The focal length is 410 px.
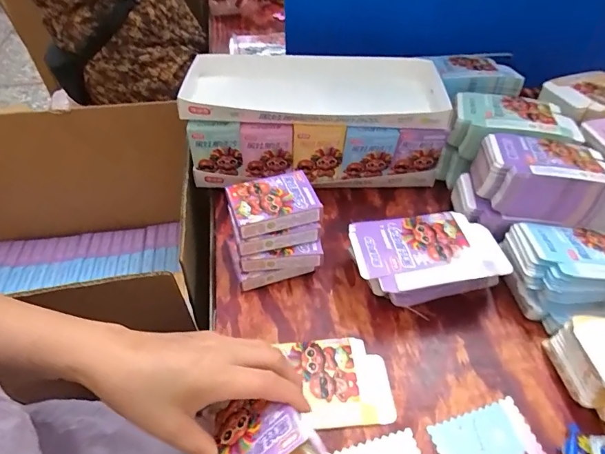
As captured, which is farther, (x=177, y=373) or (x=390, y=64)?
(x=390, y=64)

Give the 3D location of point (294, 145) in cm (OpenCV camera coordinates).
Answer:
(-1.0, -10.5, 52.3)

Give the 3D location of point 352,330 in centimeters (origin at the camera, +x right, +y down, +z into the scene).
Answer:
(5.3, 10.9, 43.3)

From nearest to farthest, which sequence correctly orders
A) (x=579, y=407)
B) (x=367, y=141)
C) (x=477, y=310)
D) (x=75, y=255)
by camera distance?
(x=579, y=407) < (x=477, y=310) < (x=367, y=141) < (x=75, y=255)

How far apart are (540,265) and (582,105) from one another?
279 millimetres

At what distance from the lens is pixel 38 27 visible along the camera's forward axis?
1.101m

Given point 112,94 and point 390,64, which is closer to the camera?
point 390,64

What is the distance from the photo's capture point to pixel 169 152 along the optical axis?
79.6 cm

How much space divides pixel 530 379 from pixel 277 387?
259 mm

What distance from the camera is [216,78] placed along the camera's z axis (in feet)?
1.949

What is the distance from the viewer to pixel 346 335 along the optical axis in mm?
427

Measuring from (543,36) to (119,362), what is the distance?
25.90 inches

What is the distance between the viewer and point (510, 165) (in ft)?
1.499

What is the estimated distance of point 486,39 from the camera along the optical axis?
0.581m

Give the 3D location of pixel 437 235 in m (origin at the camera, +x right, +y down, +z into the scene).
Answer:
(0.145, 0.009, 0.440)

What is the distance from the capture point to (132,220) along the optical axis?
3.012ft

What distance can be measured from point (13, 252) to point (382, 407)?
0.761 meters

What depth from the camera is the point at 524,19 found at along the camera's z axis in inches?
20.01

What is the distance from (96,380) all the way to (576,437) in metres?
0.399

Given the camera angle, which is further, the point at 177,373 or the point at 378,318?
the point at 378,318

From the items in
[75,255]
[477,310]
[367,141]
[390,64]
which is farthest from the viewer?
[75,255]

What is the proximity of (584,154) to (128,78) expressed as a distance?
2.706 ft

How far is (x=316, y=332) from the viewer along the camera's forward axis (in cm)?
42.8
